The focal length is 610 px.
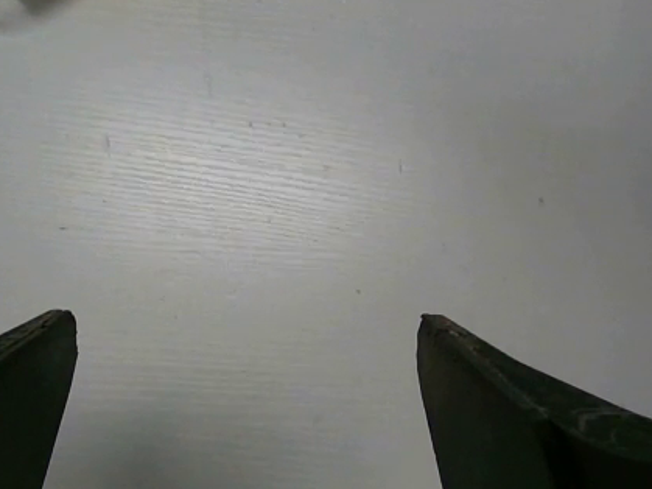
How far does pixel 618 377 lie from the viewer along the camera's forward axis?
38.6 cm

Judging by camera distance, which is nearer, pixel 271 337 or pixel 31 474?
pixel 31 474

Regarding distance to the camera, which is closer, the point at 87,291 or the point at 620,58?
the point at 87,291

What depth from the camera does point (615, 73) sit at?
0.405 metres

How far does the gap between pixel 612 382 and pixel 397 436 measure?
0.140 metres

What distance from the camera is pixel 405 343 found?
13.98 inches

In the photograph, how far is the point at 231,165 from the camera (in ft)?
1.113

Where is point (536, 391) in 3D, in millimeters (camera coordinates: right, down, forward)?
(32, 23, 97)

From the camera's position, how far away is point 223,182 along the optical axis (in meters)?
0.337

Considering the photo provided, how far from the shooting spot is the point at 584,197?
0.391m

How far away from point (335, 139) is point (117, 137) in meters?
0.122

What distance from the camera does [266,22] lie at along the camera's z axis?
35.1 cm

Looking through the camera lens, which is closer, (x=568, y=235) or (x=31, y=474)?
(x=31, y=474)

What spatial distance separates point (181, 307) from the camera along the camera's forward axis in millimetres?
326

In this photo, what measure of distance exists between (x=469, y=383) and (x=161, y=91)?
273 mm

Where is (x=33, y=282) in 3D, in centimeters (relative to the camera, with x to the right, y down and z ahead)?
(-15.4, 2.0, 30.8)

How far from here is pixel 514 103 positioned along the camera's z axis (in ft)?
1.265

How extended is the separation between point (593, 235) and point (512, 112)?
90 millimetres

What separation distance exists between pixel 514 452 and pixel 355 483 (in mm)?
269

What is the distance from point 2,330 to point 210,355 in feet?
0.361

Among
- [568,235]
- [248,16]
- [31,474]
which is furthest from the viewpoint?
[568,235]

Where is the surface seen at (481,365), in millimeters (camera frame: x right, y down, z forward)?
(27, 21, 109)

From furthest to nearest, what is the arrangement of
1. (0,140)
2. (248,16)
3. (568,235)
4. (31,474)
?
(568,235) → (248,16) → (0,140) → (31,474)
